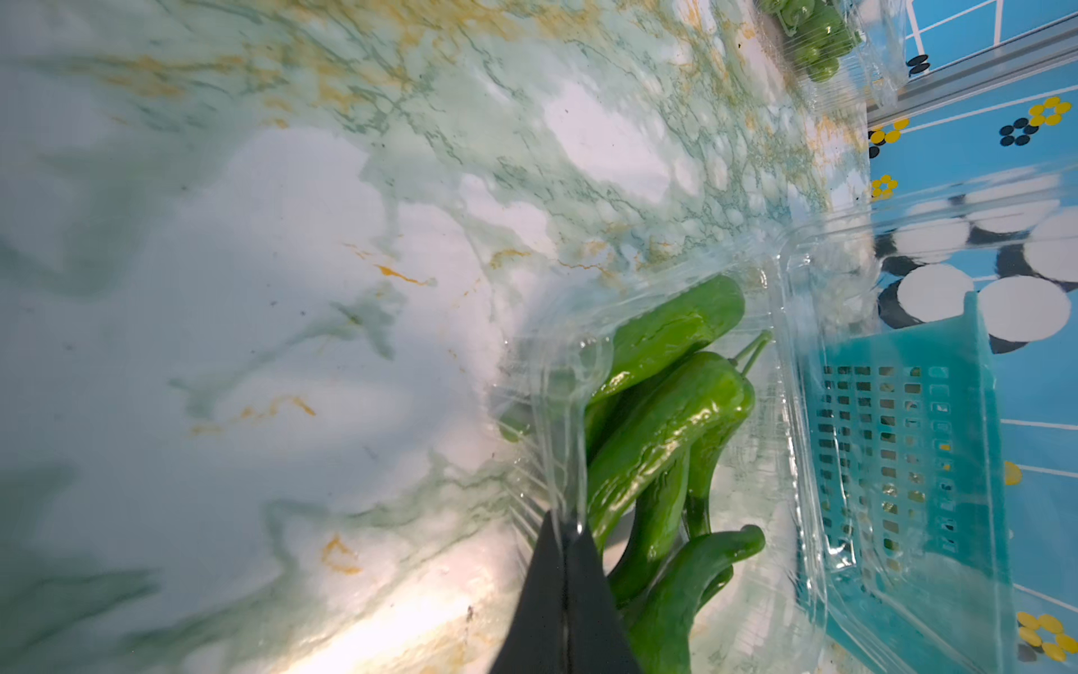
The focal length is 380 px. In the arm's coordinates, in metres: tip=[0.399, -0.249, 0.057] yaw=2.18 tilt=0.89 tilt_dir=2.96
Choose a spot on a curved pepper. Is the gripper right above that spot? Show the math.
Curved pepper: at (709, 553)
Where the gripper would land: (476, 488)
Offset right in the picture ≈ 0.073 m
Offset up in the picture ≈ -0.027 m
Picture right, in the arm's axes = (cos(yaw), sin(yaw)) = (cos(2.18), sin(2.18)) = (-0.572, 0.820)
Picture up, in the arm's axes = (-sin(yaw), cos(yaw)) = (-0.820, -0.572)
Move = offset right * picture right + offset up * picture up = 0.073 * (-0.572, 0.820) + (-0.027) * (-0.820, -0.572) = (-0.020, 0.075) m
Goal = tip + move = (0.399, -0.249) + (-0.020, 0.075) = (0.379, -0.174) m
Distance to move = sqrt((-0.020)^2 + 0.075^2) = 0.078 m
Lined up (within 0.02 m)? 0.078 >= 0.02, so no
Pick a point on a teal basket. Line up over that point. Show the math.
Teal basket: at (904, 419)
Where the gripper would land: (476, 488)
Offset right in the picture ≈ 0.272 m
Offset up in the picture ≈ 0.002 m
Picture right, in the arm's axes = (cos(yaw), sin(yaw)) = (cos(2.18), sin(2.18)) = (-0.572, 0.820)
Picture up, in the arm's axes = (-sin(yaw), cos(yaw)) = (-0.820, -0.572)
Move = offset right * picture right + offset up * picture up = 0.272 * (-0.572, 0.820) + 0.002 * (-0.820, -0.572) = (-0.157, 0.222) m
Goal = tip + move = (0.399, -0.249) + (-0.157, 0.222) = (0.242, -0.027) m
Distance to move = sqrt((-0.157)^2 + 0.222^2) = 0.272 m
Lined up before the move (within 0.02 m)? 0.272 >= 0.02, so no
